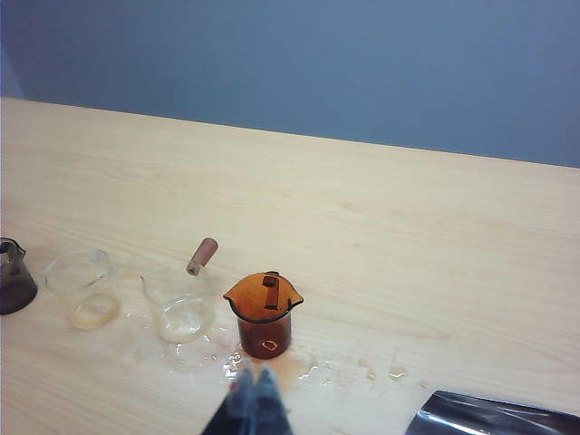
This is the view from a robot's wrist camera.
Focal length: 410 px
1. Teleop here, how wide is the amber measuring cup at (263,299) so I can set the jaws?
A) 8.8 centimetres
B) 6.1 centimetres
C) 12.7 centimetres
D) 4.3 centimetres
B) 6.1 centimetres
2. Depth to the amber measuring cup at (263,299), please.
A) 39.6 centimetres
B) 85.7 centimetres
A) 39.6 centimetres
